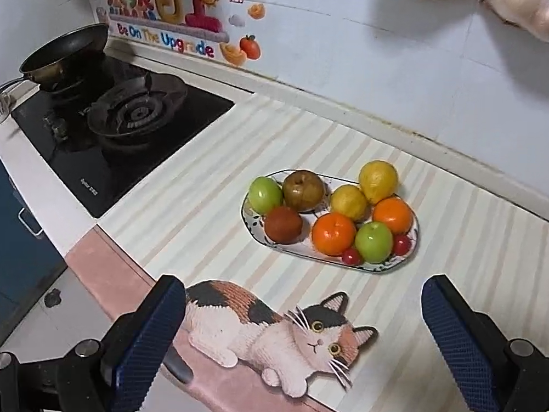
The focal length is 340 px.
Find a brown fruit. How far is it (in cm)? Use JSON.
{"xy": [282, 224], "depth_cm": 47.1}
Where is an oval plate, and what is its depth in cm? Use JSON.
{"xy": [304, 248], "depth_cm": 49.2}
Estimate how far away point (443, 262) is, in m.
0.49
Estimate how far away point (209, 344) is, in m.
0.40
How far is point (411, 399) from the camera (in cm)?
35.2
